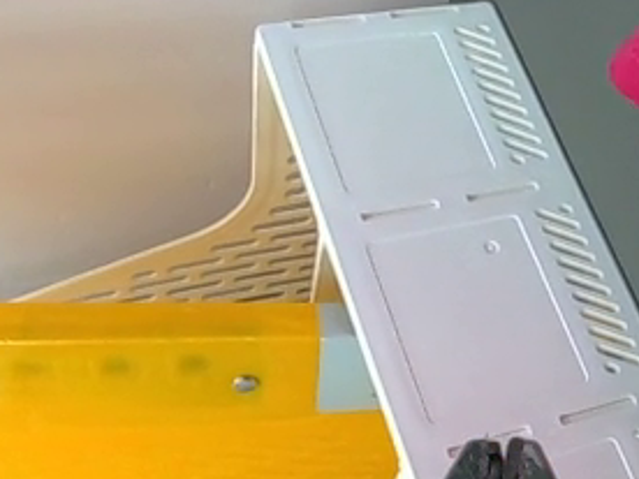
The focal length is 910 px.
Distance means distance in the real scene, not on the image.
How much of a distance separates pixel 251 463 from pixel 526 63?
177mm

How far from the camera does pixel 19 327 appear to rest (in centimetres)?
27.7

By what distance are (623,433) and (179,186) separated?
0.831 ft

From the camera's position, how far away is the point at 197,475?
0.343 metres

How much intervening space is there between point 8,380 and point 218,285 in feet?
0.600

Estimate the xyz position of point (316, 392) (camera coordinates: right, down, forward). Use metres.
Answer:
(-0.001, 0.050, 0.295)

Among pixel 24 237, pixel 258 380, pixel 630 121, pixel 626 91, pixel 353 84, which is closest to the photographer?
pixel 626 91

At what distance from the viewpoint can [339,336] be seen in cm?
27.7

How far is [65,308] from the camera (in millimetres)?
283

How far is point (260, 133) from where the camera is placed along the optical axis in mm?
367

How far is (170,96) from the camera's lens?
393 mm

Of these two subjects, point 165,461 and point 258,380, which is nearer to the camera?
point 258,380

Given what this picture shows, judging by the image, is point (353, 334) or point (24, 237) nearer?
point (353, 334)

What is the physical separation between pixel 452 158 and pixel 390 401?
9.1 cm

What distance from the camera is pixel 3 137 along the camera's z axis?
15.40 inches

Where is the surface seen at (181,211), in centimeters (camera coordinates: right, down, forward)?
(-6.4, -1.2, 45.8)

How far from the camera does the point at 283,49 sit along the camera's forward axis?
321 millimetres

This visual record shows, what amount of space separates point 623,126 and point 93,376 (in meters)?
0.177

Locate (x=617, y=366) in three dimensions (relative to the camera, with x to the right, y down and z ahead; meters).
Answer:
(0.091, 0.039, 0.266)

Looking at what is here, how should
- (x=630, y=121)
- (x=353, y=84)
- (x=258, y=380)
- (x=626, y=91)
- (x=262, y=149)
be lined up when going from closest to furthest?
1. (x=626, y=91)
2. (x=630, y=121)
3. (x=258, y=380)
4. (x=353, y=84)
5. (x=262, y=149)

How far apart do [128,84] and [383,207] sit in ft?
0.459

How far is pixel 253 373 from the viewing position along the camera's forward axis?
28.7 cm

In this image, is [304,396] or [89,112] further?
[89,112]
